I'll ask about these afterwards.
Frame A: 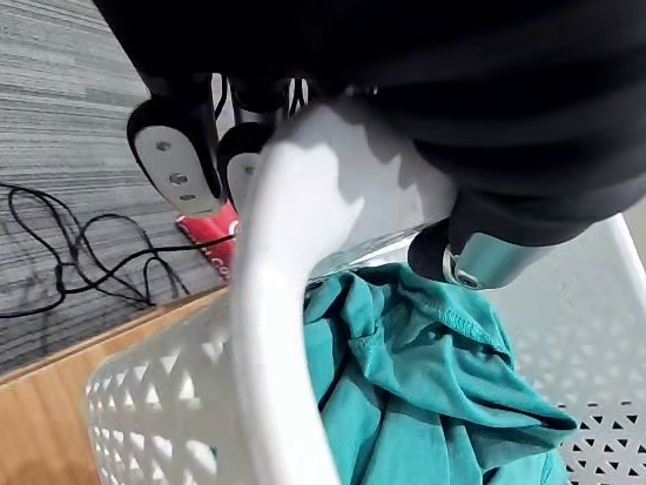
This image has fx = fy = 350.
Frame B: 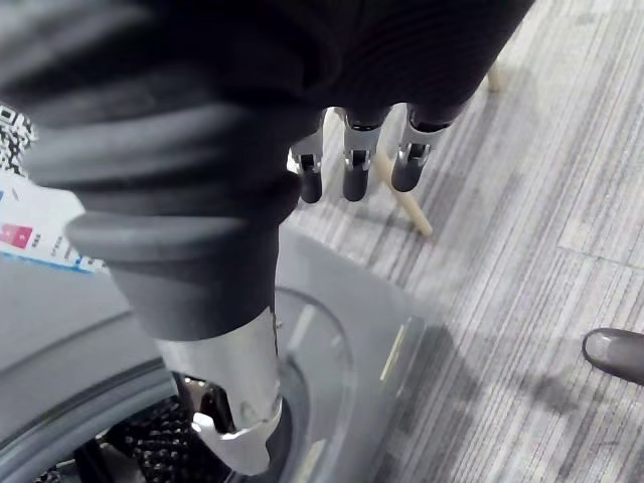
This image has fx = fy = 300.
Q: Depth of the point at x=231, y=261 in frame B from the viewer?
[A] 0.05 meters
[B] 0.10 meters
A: A
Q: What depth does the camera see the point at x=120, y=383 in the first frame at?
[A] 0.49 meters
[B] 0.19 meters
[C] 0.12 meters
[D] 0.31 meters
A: C
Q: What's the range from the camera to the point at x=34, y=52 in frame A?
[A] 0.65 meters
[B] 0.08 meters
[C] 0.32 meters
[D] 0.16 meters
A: A
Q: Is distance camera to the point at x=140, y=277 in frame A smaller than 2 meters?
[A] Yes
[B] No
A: A
